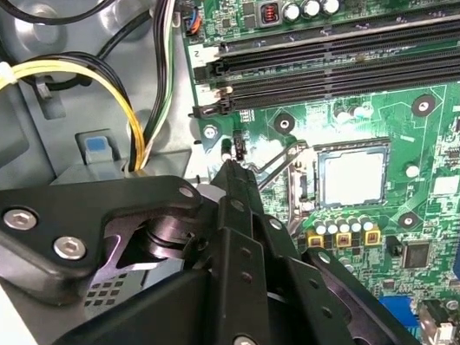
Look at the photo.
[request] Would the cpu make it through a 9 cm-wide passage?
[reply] yep
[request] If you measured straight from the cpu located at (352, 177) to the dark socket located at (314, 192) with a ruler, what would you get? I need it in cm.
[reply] ~2.4 cm
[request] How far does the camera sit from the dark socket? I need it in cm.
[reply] ~21.7 cm
